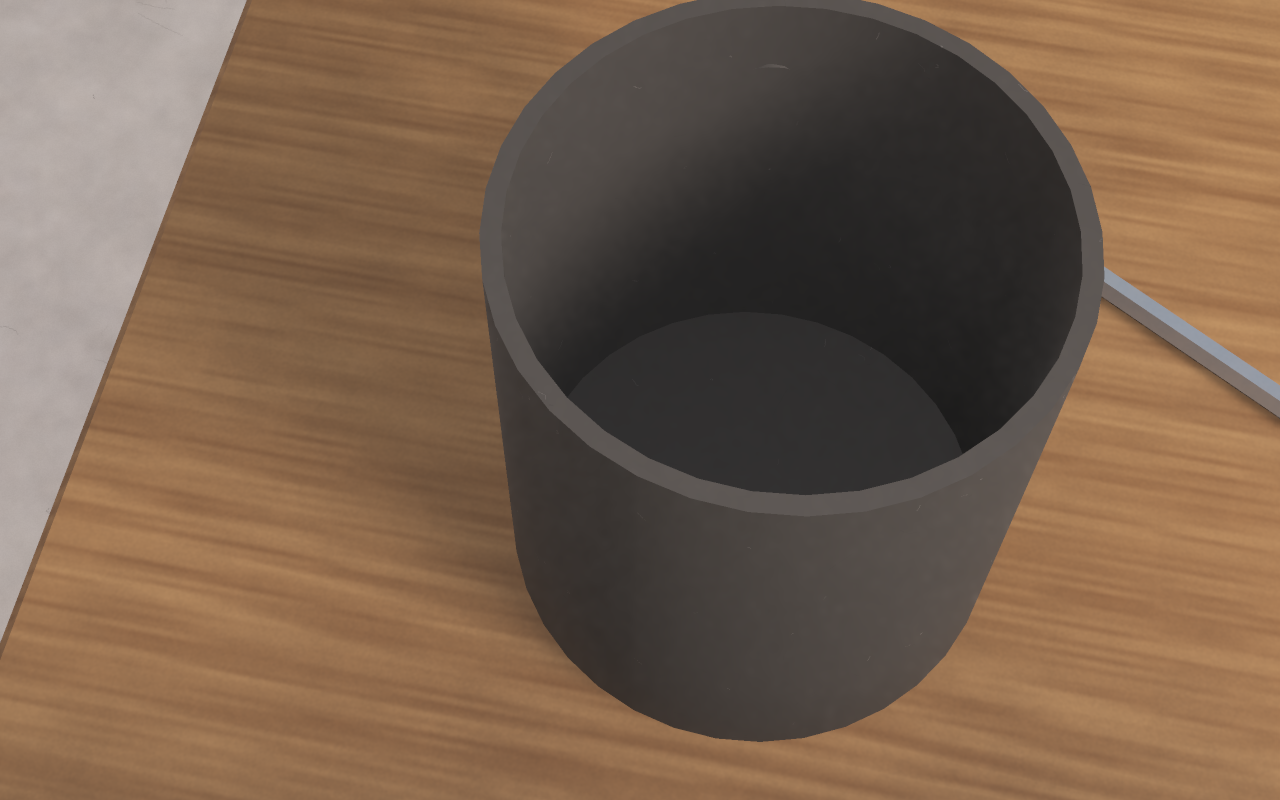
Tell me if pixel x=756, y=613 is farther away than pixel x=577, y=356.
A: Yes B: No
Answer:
B
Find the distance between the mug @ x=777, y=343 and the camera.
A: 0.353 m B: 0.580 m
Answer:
A
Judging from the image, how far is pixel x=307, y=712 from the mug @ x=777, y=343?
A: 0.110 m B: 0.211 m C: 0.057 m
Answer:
A
